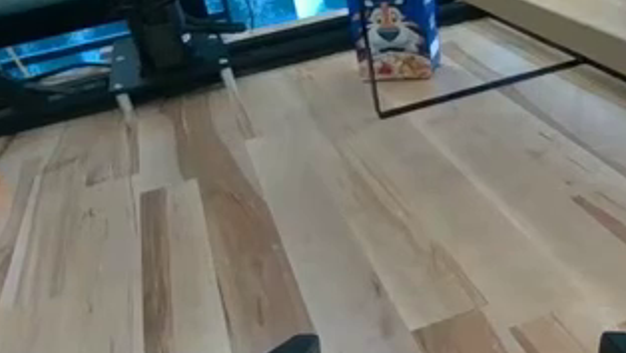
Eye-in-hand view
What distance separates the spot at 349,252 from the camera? ~39.4 cm
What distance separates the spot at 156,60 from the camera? ~71.9 cm
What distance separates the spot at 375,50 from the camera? ~62.7 cm
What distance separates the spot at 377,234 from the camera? ~40.4 cm
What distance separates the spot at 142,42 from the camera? ~71.3 cm
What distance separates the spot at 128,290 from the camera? ~40.9 cm
